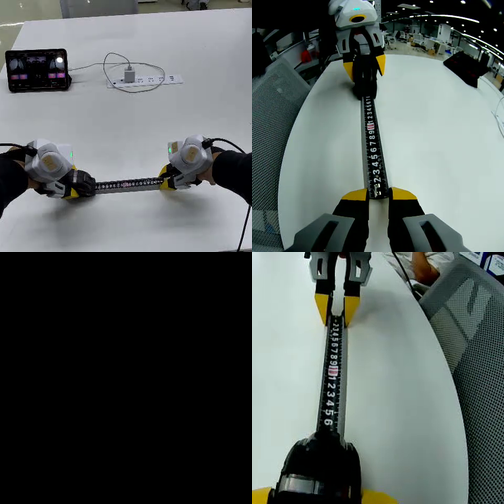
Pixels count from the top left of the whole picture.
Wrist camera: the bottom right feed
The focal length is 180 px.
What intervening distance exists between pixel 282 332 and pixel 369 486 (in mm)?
241

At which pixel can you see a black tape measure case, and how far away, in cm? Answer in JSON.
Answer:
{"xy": [315, 492], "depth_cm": 6.2}

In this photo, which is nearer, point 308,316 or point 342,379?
point 342,379

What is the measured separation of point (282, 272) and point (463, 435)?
1.806 ft

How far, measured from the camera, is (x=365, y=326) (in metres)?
0.269

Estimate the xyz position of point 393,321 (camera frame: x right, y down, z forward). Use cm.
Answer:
(3.1, -9.7, 29.5)

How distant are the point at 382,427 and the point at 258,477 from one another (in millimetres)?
139

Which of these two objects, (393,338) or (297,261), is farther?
(297,261)

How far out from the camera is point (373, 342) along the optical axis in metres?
0.252

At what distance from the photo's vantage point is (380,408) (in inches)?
7.64

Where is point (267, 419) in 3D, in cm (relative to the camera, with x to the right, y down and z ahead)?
(-11.6, 4.2, 15.5)

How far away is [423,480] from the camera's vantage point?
160 millimetres

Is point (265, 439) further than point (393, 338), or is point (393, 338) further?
point (393, 338)

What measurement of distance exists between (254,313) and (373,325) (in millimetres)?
218

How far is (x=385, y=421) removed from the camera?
18.6 cm

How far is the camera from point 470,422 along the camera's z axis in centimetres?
22.5

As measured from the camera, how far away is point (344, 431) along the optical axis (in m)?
0.168

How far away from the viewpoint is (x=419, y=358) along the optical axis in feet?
0.836
